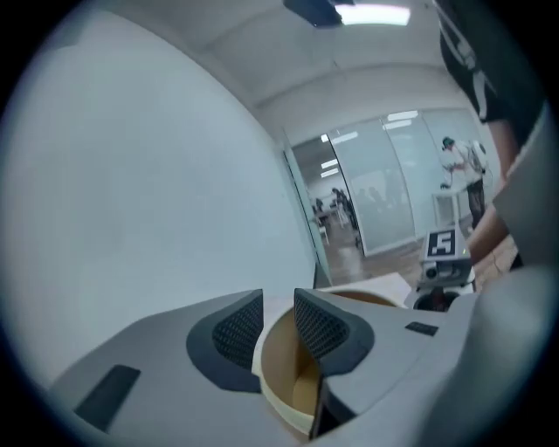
[request] Need to know if the spot at <362, 264> is further from the camera than the spot at <204, 269>. (yes/no)
[reply] Yes.
[request] Estimate how far from the lens the spot at <341, 165> is. [metres]
[reply] 2.38 meters or so.
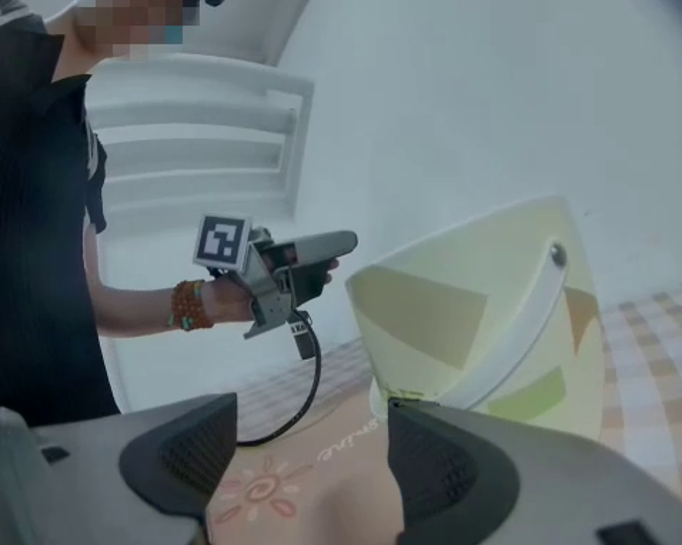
[request] Need to know if the spot at <481, 351> is further from the camera than the spot at <154, 377>. (yes/no)
[reply] No.
[request] Estimate how far from the lens the spot at <157, 263> is. [metres]
[reply] 0.75 meters or so.
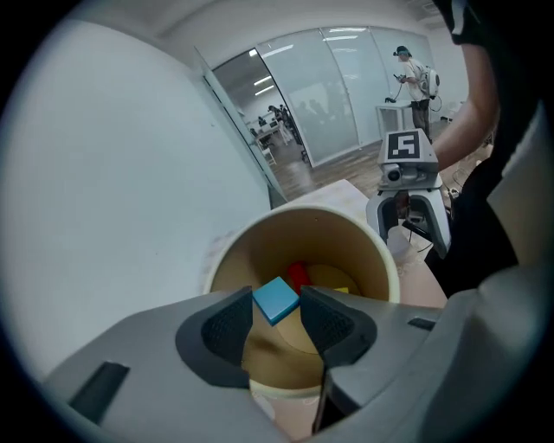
[request] Need to know if the spot at <301, 169> is further from the camera than the spot at <216, 135>. (yes/no)
[reply] Yes.
[request] Estimate how far from the lens the spot at <157, 233> is. [metres]
[reply] 0.33 meters or so.
